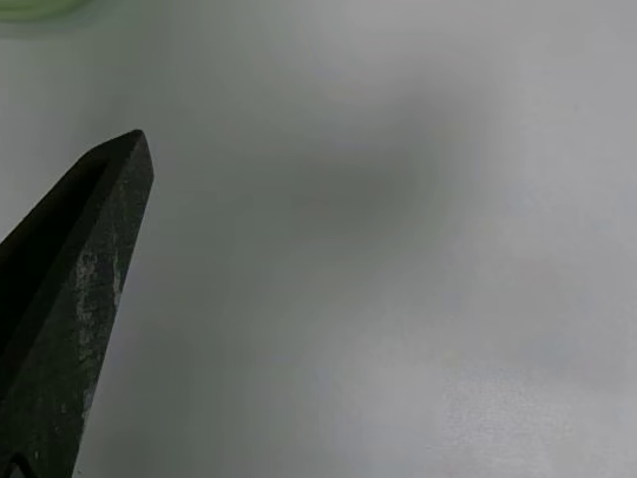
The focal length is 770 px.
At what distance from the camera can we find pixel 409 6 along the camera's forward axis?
0.833 feet

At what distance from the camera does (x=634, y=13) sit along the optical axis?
0.822 ft

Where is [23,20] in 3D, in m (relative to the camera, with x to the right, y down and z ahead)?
(-0.098, -0.073, 0.258)

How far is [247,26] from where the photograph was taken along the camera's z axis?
25.7cm

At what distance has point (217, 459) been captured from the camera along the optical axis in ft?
0.85

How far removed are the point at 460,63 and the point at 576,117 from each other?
0.04 meters

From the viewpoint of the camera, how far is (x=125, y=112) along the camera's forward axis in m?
0.26

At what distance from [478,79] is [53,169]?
0.14 metres

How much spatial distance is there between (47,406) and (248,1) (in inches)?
7.77

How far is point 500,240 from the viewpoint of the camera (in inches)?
9.97

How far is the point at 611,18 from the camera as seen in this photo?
0.25m

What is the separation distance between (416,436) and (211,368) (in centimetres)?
7.1

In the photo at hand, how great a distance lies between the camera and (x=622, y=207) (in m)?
0.25

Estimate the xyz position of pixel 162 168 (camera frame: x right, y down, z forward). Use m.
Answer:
(-0.051, -0.024, 0.258)

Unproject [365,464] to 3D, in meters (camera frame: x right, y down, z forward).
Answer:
(0.016, 0.074, 0.256)

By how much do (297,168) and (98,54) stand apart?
77 mm

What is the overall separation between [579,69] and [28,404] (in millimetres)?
221

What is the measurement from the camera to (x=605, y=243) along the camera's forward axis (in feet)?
0.83
